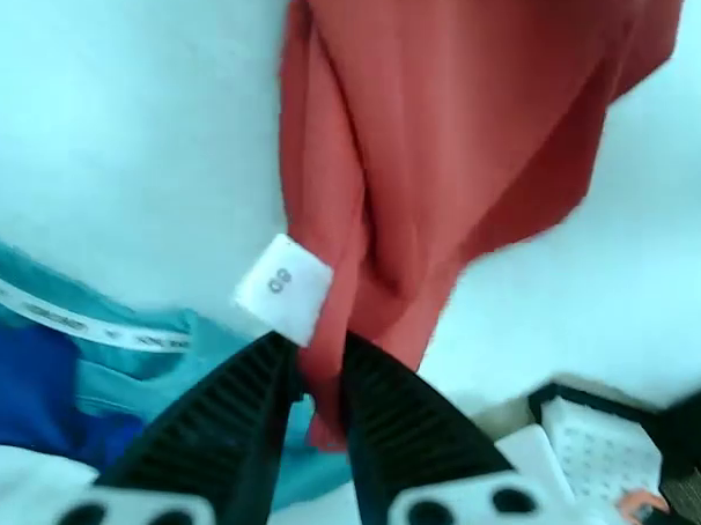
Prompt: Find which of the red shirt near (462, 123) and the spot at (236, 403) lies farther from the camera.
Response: the red shirt near (462, 123)

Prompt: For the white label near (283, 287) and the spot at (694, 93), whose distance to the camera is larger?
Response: the spot at (694, 93)

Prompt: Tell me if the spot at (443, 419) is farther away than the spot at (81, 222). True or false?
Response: false

